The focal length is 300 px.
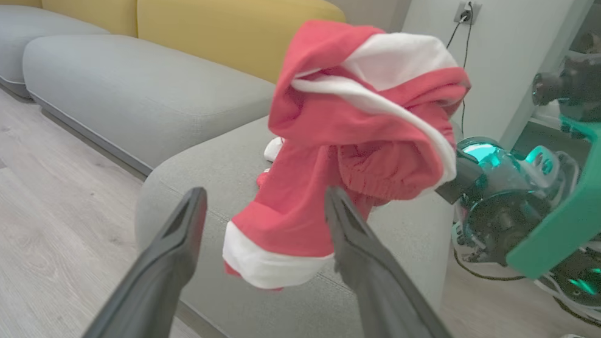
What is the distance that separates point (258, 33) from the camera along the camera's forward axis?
124.7 centimetres

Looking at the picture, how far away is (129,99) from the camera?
2.936 ft

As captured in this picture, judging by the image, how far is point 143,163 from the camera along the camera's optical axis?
95.1cm

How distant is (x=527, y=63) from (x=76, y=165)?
6.157 feet

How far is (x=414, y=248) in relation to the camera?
0.491 m

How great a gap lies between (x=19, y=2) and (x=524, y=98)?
3112 mm

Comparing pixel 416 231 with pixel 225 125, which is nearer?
pixel 416 231

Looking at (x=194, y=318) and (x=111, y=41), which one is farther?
(x=111, y=41)

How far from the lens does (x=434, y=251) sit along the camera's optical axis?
1.687ft

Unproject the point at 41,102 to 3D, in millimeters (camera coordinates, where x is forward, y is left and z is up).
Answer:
(1220, 1178, 301)

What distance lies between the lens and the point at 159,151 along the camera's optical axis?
2.868 feet

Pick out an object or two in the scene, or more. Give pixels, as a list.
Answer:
- held garment (348, 127)

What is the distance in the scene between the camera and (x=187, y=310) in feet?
2.164

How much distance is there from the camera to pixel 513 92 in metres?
1.374

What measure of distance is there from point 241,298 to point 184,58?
1.100 meters

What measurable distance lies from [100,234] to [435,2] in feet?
5.348

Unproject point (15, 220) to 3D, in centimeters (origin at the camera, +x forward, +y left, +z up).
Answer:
(75.9, 80.8, -14.7)

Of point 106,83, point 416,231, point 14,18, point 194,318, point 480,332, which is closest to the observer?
point 416,231
